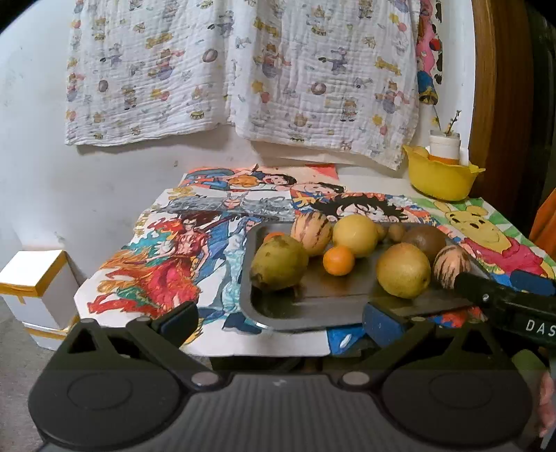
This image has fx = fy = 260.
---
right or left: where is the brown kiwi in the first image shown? right
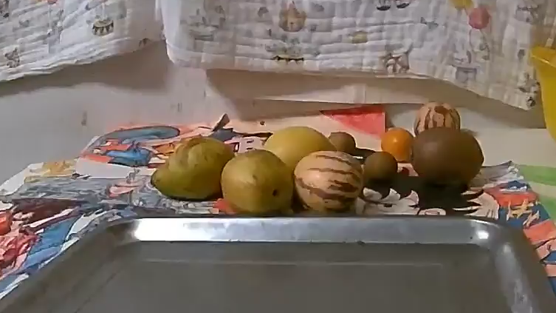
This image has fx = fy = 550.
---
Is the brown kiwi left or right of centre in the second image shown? right
